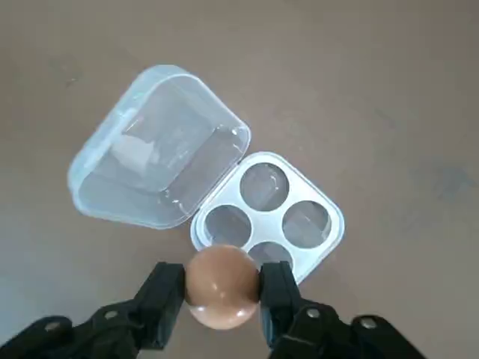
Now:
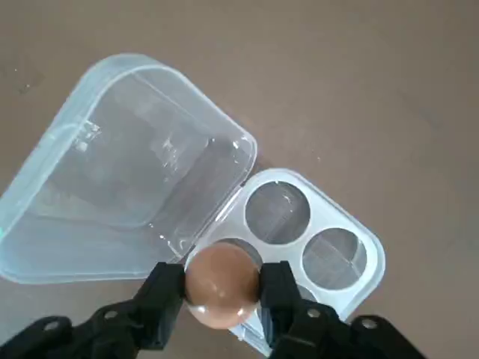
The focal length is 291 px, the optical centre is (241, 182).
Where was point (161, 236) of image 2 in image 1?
[174, 200]
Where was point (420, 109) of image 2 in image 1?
[382, 111]
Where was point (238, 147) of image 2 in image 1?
[236, 134]
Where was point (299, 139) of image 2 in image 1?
[285, 131]
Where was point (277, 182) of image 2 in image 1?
[265, 163]
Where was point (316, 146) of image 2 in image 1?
[298, 137]
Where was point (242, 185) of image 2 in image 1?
[238, 164]
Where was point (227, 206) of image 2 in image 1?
[226, 180]
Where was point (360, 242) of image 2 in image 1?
[326, 212]
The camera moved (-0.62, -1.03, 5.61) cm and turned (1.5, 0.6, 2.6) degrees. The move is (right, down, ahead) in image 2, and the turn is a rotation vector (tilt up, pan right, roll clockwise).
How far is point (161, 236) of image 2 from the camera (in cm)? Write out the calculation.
Same point in image 1: (174, 200)
Lens distortion: small
Corrected for the turn = (174, 200) rotated by (-1.5, -0.6, -2.6) degrees = (172, 211)
Parallax in y = 211 - 236 = -25 px
Pixels from centre = 211 - 182 = 29 px
Depth = (focal length * move down - pixels from centre * move ahead) / parallax = (291 * (-1.03) - 29 * 5.61) / (-25) = (-299.73 - 162.69) / (-25) = -462.42 / (-25) = 18.5 cm
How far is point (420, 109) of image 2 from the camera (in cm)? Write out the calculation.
Same point in image 1: (382, 111)
Lens distortion: small
Corrected for the turn = (382, 111) rotated by (-1.5, -0.6, -2.6) degrees = (374, 113)
Parallax in x = 374 - 420 = -46 px
Pixels from centre = 374 - 241 = 133 px
Depth = (focal length * move right - pixels from centre * move ahead) / parallax = (291 * (-0.62) - 133 * 5.61) / (-46) = (-180.42 - 746.13) / (-46) = -926.55 / (-46) = 20.1 cm
